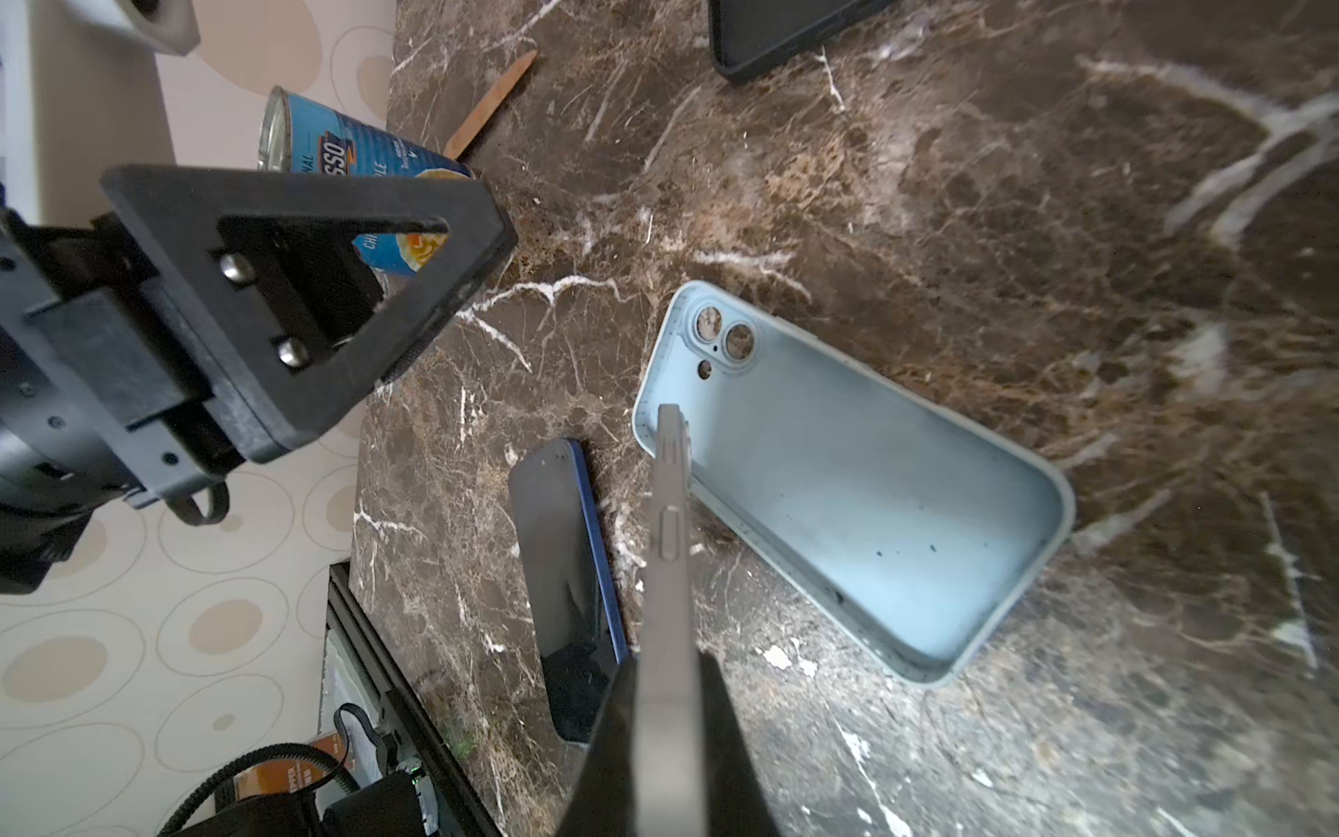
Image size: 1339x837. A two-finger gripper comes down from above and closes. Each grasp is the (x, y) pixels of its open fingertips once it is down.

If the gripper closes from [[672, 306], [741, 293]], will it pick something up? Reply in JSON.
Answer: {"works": false, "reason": "finger_hits_object"}

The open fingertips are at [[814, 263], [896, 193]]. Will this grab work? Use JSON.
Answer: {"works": false, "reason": "misses"}

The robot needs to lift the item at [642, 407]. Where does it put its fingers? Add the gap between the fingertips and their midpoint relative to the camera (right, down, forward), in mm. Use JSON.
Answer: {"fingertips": [[695, 260], [715, 341]], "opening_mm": 36, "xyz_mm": [15, -46, 200]}

